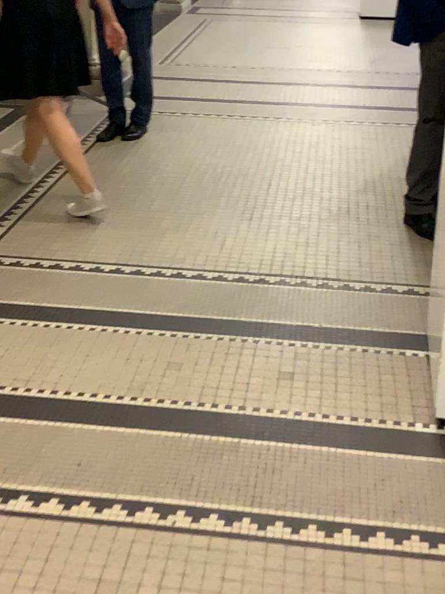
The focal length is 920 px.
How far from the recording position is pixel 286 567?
2.11 metres

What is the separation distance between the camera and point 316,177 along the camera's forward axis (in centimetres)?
463

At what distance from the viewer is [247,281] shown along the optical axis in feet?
11.6

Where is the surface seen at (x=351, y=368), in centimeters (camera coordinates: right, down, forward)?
(41, 22, 294)

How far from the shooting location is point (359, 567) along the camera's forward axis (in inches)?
82.9

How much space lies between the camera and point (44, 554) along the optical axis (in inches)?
83.7

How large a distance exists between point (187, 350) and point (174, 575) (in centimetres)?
103

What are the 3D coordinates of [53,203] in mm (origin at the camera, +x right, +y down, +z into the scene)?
(-789, -434, 4246)

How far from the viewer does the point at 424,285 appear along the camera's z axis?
3.52 m

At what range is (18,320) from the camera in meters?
3.21

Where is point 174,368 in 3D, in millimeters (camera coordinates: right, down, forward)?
(-151, 218, 2905)

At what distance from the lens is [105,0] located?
4.11m

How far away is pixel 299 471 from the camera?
2.41m
